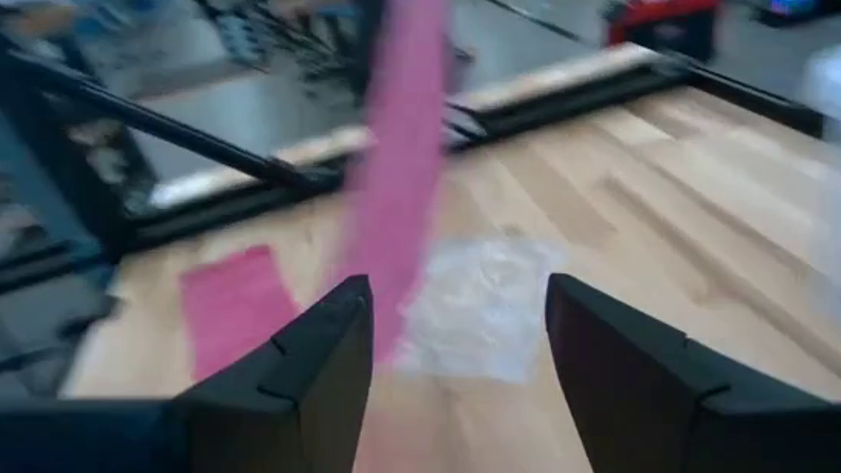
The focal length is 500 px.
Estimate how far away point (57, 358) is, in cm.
45.6
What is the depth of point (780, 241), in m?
0.374
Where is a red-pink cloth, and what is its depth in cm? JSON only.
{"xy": [238, 304], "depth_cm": 46.2}
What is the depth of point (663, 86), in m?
0.618
